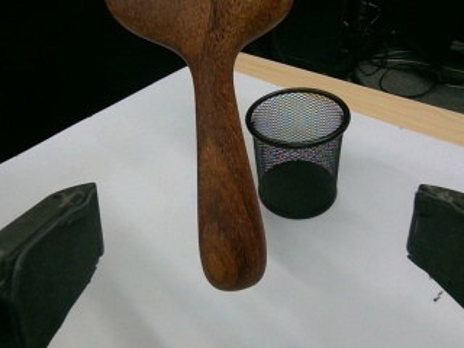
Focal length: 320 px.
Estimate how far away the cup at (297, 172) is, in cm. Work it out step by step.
True span ≈ 12.6 cm
Endpoints: (297, 89), (297, 218)
Apparent span = 218 − 89 = 129 px
Depth = focal length × true span / apparent span = 320 × 12.6 / 129 = 31.3 cm
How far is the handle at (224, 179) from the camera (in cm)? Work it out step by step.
True span ≈ 9.6 cm
Endpoints: (209, 60), (238, 289)
Apparent span = √((238 − 209)² + (289 − 60)²) = 231 px
Depth = focal length × true span / apparent span = 320 × 9.6 / 231 = 13.3 cm
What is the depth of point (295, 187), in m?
0.29
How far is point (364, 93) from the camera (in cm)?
48.9
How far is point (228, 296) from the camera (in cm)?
26.8
